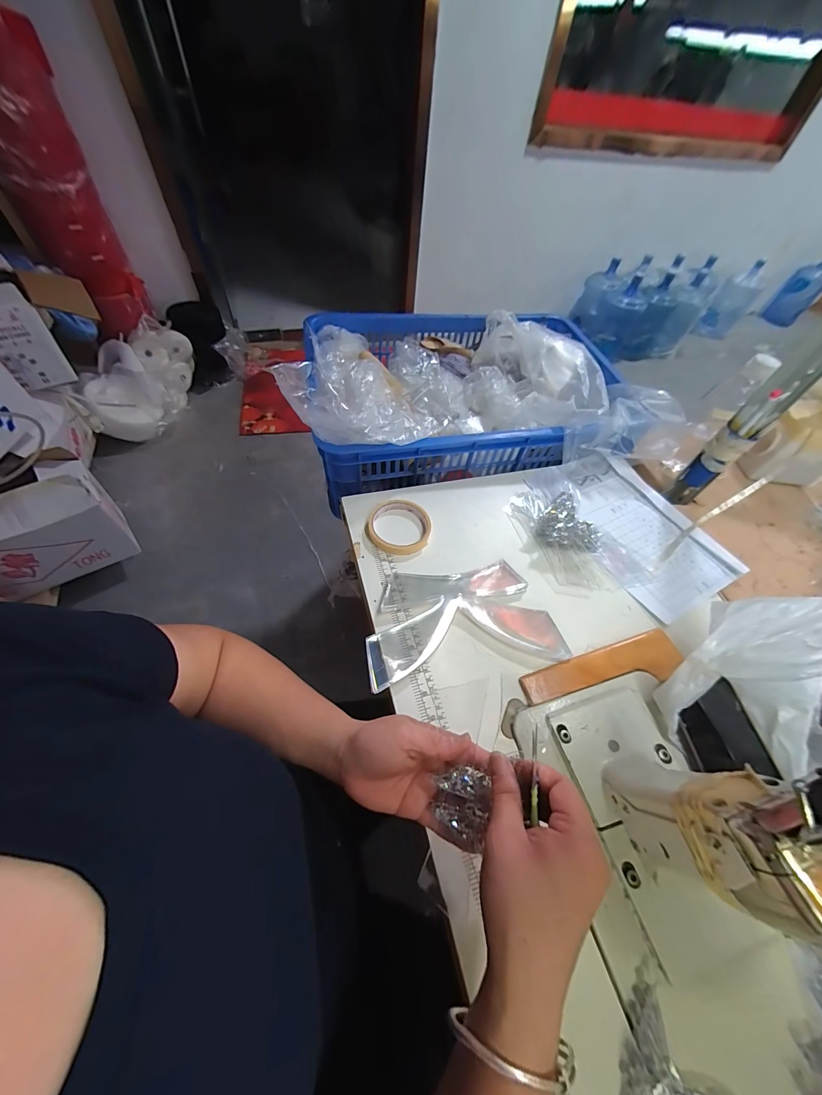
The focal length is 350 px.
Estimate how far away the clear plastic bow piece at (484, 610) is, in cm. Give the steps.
Edge pixels: (365, 654), (553, 621)
Actual size ≈ 23.4 cm
Size in the image = √((553 - 365)² + (654 - 621)²) = 191 px
Depth = focal length × actual size / size in the image = 350 × 23.4 / 191 = 42.9 cm
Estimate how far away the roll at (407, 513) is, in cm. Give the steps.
Edge pixels: (364, 528), (432, 528)
Actual size ≈ 9.7 cm
Size in the image = 432 - 364 = 68 px
Depth = focal length × actual size / size in the image = 350 × 9.7 / 68 = 49.9 cm
